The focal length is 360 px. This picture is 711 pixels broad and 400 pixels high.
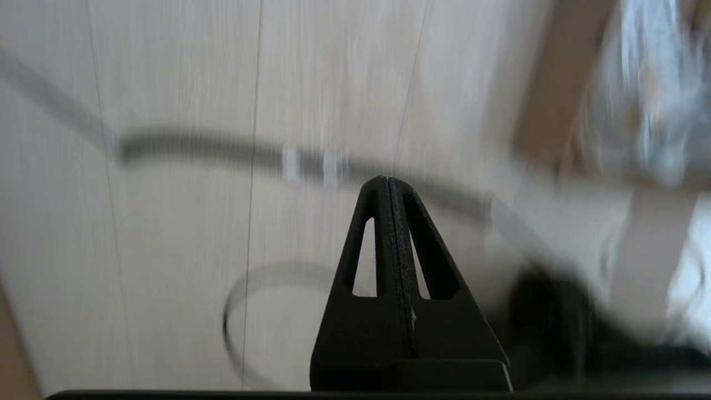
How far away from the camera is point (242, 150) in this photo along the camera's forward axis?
0.518m

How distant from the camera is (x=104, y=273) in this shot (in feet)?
1.948

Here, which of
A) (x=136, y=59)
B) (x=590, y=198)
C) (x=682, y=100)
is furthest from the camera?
(x=590, y=198)

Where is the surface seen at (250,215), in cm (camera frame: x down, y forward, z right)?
(1.7, 56.1, -16.4)

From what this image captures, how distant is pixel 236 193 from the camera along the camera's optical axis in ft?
1.786

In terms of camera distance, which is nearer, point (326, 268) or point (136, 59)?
point (136, 59)

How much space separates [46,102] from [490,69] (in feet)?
1.955

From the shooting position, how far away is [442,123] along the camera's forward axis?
0.516 m

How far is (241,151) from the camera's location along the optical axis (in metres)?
0.519

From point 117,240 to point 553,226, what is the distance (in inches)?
27.58

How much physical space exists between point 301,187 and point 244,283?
0.663 ft

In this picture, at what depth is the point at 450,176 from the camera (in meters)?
0.548

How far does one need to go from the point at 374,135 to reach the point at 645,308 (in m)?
0.600

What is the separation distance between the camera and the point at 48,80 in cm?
46.8

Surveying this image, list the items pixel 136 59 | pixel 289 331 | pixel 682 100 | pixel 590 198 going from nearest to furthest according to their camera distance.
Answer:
pixel 682 100, pixel 136 59, pixel 590 198, pixel 289 331

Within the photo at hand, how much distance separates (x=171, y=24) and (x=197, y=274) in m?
0.375

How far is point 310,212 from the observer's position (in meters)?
0.563

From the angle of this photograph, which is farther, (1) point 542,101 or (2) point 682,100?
(1) point 542,101

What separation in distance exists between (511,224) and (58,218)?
0.707 meters

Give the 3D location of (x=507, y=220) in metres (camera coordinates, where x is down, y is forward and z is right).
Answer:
(0.025, 0.581, 0.244)

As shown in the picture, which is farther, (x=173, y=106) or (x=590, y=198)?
(x=590, y=198)

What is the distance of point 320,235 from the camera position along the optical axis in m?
0.579

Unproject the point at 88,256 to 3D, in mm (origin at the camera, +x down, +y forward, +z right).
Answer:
(83, 579, -432)
